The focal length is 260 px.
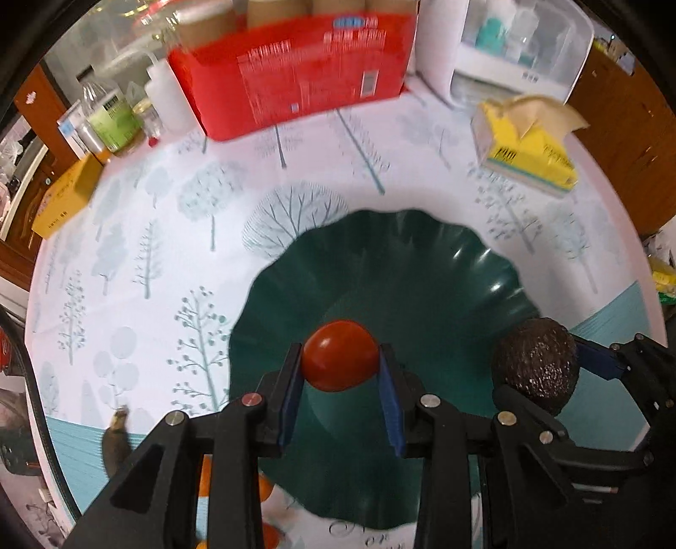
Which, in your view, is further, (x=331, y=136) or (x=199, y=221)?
(x=331, y=136)

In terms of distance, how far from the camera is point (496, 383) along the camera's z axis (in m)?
0.126

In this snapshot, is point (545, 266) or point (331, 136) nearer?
point (545, 266)

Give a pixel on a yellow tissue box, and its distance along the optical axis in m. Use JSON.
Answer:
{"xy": [528, 148], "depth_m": 0.201}

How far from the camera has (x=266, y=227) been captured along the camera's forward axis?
0.228m

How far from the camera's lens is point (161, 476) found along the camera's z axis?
41 mm

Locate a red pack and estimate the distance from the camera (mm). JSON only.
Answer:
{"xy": [292, 72], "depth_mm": 208}

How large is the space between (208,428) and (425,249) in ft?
0.619

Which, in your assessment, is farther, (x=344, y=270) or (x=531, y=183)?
(x=531, y=183)

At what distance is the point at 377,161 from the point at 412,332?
181 millimetres

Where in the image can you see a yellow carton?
(68, 194)

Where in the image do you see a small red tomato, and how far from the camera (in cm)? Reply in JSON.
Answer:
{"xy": [340, 356], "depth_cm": 10.2}

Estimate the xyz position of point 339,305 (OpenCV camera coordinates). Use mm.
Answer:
(3, 15, 196)

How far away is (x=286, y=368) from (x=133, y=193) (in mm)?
347

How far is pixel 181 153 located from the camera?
0.911 ft

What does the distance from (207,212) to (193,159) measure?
0.107m

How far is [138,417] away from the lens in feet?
0.552

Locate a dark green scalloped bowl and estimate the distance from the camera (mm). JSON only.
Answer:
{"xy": [423, 270], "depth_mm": 199}

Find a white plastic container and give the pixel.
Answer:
(520, 47)

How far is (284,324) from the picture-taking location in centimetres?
18.5

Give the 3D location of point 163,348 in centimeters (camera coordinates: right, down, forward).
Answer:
(-15.5, 5.6, 19.2)

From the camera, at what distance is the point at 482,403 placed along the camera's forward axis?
0.161 m

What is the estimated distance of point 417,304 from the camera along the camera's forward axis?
19.3 cm
